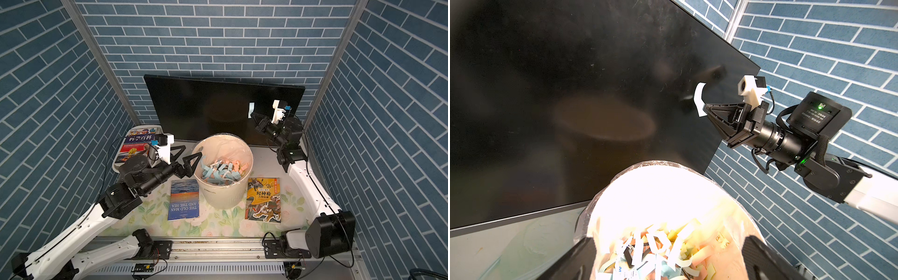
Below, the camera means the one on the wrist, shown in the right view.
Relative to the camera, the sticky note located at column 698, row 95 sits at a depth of 0.34 metres.
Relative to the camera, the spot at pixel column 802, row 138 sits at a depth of 0.28 metres.
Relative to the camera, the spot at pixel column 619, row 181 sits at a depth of 0.24 metres.
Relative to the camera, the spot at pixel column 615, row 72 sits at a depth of 0.23 metres.
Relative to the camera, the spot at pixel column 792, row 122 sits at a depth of 0.28 metres.
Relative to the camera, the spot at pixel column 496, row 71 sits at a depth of 0.16 metres.
